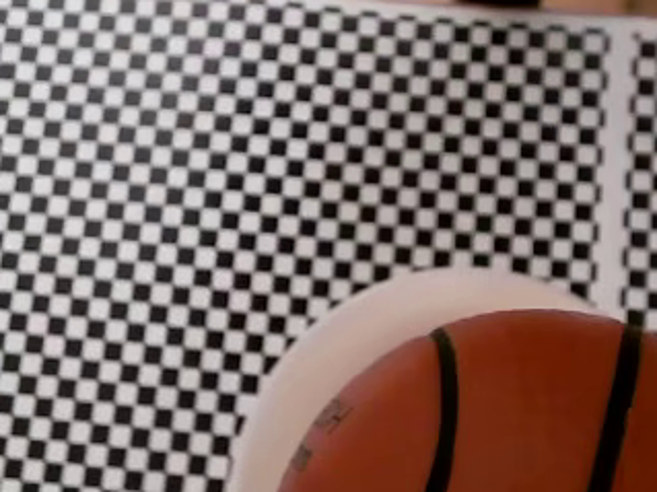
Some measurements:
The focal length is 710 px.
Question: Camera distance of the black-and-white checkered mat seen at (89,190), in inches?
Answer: approx. 9.7 inches

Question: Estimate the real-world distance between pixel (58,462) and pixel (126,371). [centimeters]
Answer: approx. 3.4 centimeters

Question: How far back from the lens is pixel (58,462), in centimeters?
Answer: approx. 24.1 centimeters

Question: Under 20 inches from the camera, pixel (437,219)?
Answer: yep

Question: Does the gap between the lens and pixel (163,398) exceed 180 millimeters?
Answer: yep

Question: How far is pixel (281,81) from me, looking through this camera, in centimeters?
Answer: approx. 24.0 centimeters

